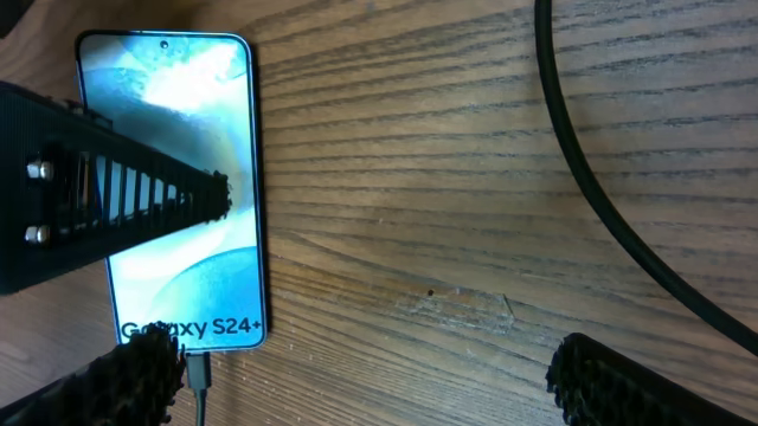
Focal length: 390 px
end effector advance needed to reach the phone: 11 cm
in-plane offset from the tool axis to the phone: Left 10 cm and up 5 cm
